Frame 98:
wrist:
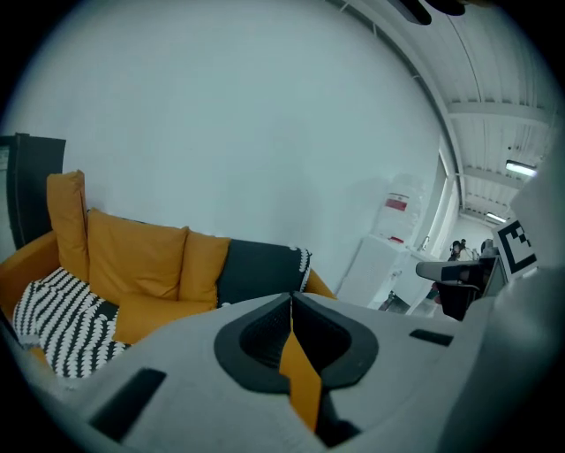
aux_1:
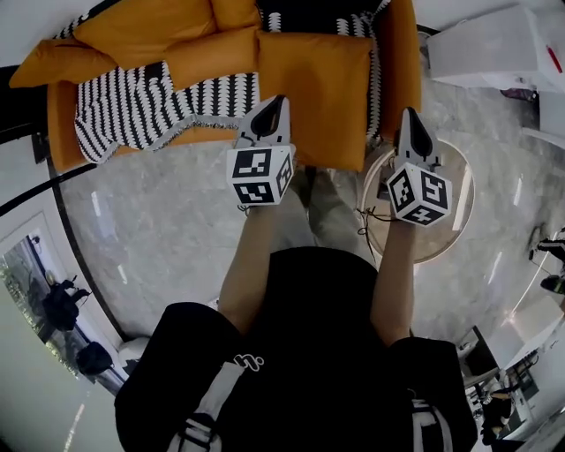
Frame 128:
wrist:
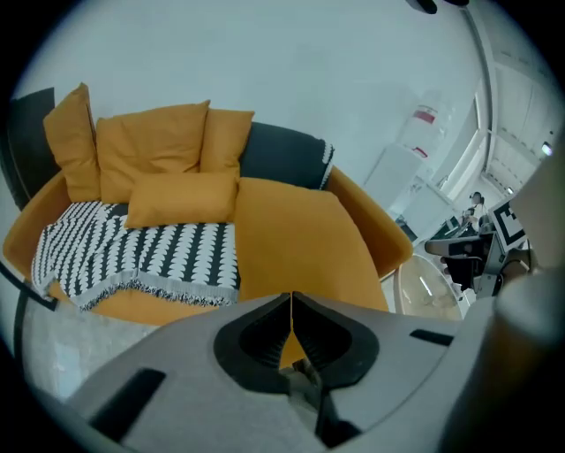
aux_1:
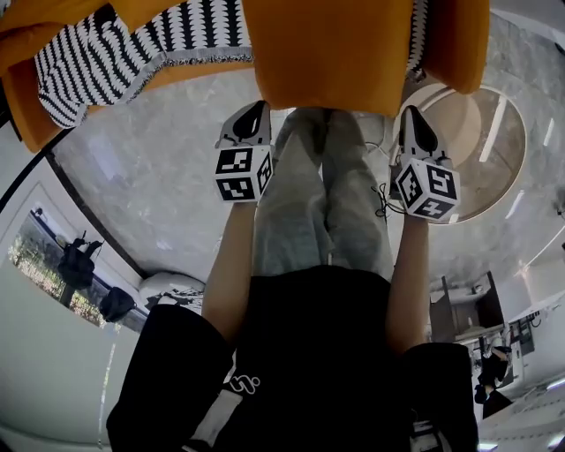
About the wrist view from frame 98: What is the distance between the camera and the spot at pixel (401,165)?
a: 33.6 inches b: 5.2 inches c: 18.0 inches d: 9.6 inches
a: 33.6 inches
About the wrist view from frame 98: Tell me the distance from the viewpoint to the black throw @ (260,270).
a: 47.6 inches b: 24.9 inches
b: 24.9 inches
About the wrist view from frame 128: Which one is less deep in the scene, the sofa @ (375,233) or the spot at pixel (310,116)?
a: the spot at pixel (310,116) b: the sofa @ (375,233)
b: the sofa @ (375,233)
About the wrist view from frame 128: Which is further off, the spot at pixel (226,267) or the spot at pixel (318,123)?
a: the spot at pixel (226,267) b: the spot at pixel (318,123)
b: the spot at pixel (318,123)
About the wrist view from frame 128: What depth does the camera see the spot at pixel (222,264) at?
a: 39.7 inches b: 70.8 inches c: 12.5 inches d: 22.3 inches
c: 12.5 inches
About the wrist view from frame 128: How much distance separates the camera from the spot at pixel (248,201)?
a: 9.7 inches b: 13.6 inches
b: 13.6 inches
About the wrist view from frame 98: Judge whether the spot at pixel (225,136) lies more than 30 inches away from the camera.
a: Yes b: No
b: No
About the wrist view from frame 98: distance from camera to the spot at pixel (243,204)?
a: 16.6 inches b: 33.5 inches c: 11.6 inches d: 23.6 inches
d: 23.6 inches
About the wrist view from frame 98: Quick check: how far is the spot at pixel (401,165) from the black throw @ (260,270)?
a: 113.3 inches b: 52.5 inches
b: 52.5 inches
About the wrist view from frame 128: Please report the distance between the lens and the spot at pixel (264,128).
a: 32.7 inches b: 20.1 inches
b: 20.1 inches
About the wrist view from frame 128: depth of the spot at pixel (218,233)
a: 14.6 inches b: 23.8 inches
a: 14.6 inches
